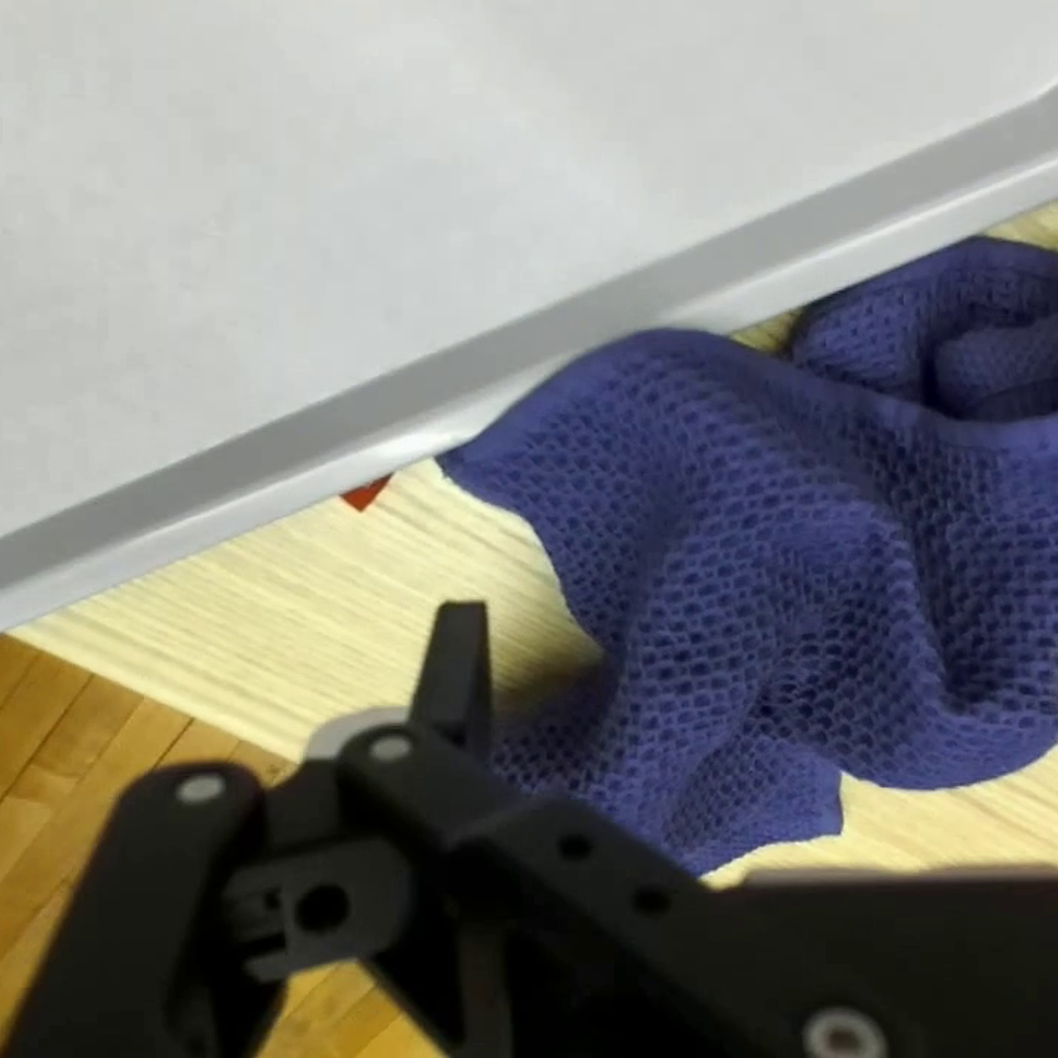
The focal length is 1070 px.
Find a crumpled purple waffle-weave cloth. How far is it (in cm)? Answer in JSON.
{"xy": [803, 545], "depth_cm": 25.6}
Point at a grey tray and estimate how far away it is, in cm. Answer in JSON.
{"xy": [567, 331], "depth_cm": 26.8}
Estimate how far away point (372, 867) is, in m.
0.10
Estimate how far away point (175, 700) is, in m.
0.33
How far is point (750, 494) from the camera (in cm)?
24.8
